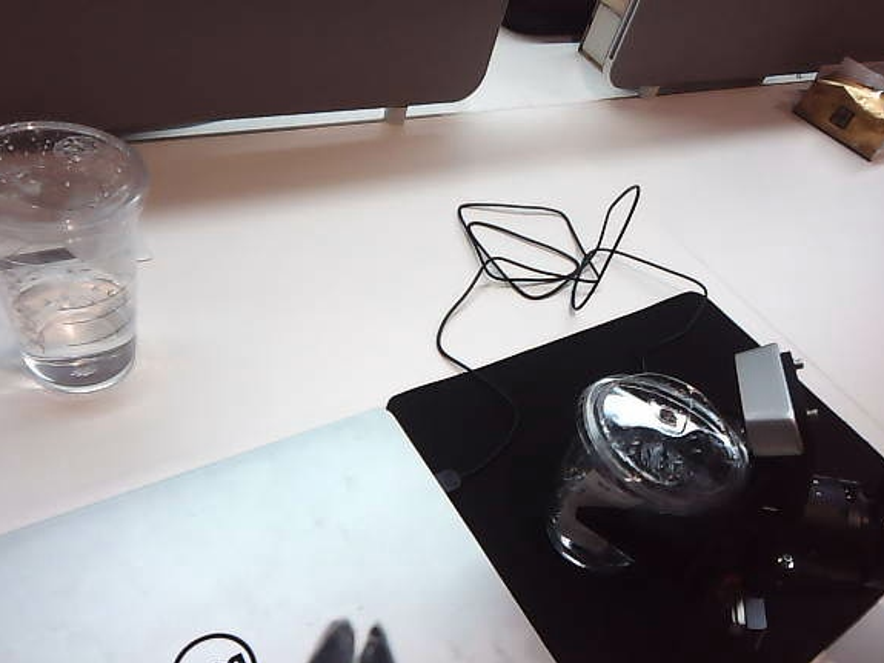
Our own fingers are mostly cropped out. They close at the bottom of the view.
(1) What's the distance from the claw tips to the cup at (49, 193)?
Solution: 13.5 in
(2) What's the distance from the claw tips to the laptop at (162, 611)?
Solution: 11.8 in
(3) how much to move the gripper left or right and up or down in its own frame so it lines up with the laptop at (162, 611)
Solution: 5.0 in left, then 7.8 in down
